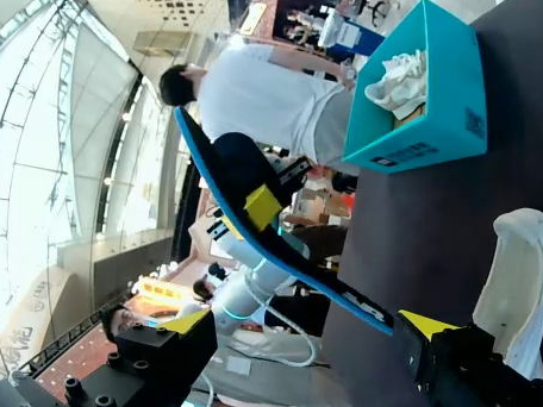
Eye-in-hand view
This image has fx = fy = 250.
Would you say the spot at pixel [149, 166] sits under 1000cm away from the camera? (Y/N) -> Y
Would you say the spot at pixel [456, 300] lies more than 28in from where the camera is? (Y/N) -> N
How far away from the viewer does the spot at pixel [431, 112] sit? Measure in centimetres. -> 27.9cm
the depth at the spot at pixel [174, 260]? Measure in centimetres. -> 717.4cm
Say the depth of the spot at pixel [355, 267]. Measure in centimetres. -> 73.8cm
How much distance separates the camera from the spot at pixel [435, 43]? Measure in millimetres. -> 285mm
